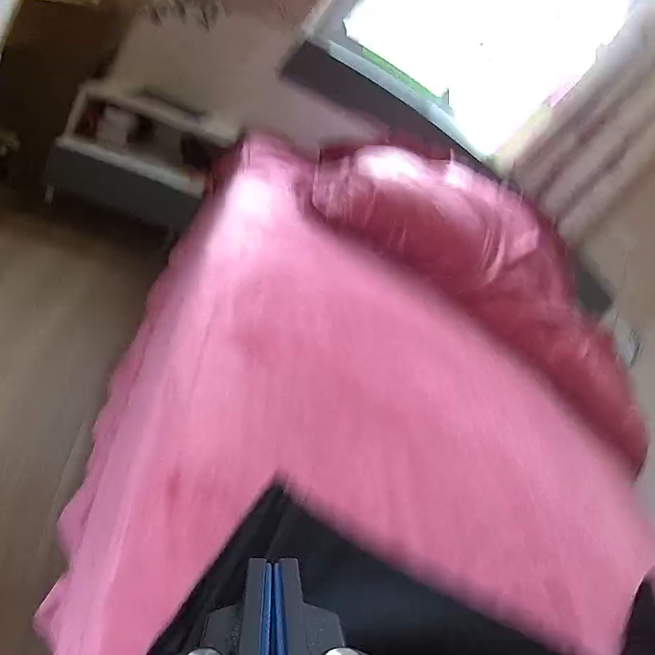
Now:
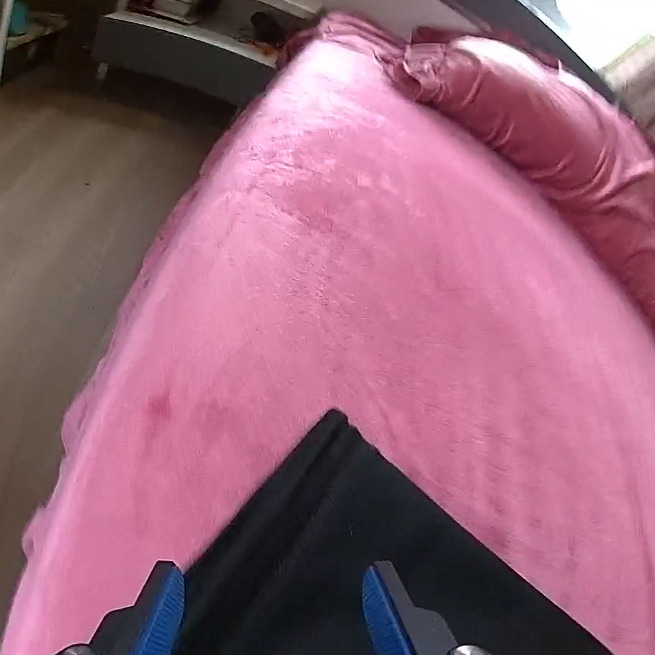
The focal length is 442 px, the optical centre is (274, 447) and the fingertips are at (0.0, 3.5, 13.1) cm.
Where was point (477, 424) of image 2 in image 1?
[377, 484]
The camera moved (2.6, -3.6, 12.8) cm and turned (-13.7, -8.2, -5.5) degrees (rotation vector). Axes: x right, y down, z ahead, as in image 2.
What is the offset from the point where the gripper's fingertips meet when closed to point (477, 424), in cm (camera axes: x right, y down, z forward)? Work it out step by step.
In image 1: (377, 484)
Lens distortion: too large to triangulate
Depth ~ 27.0 cm
Right of the camera ~ 13.4 cm
Down from the camera ~ -1.5 cm
From the fingertips = (right, down, depth) - fingertips = (13.4, -1.5, 27.0) - (0.0, 3.5, 13.1) = (13.4, -5.0, 13.9) cm
Between the fingers? no
